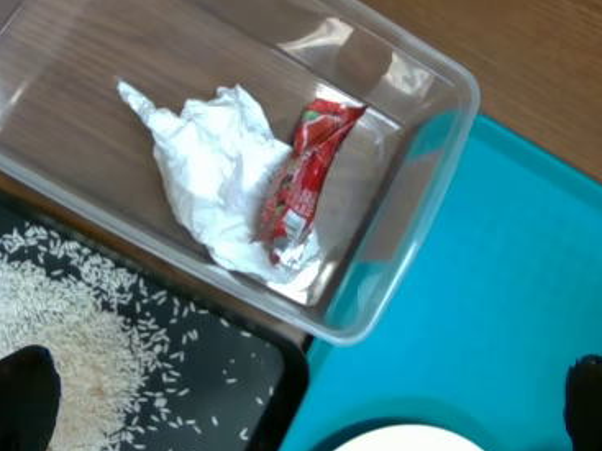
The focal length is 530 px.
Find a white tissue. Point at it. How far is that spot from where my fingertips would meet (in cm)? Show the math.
Where the fingertips would meet: pixel (310, 377), depth ≈ 9.5 cm
White tissue: pixel (220, 154), depth ≈ 34.6 cm
Forward = object depth − fingertip depth = 34.6 − 9.5 = 25.1 cm
Right of the fingertips ≈ -6.1 cm
Down from the fingertips ≈ -5.6 cm
Straight-line distance = √(forward² + right² + down²) = √(25.1² + (-6.1)² + (-5.6)²) = 26.4 cm
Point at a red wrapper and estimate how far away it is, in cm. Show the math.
Position in the image: (330, 118)
Edge pixels: (283, 168), (322, 186)
Span in pixels = √((322 − 283)² + (186 − 168)²) = 43 px
Physical span ≈ 2.9 cm
Distance from the camera = focal length × physical span ÷ span in pixels = 530 × 2.9 ÷ 43 = 35.7 cm
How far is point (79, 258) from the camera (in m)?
0.357
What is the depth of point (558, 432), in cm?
40.7
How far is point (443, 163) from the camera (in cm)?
31.9
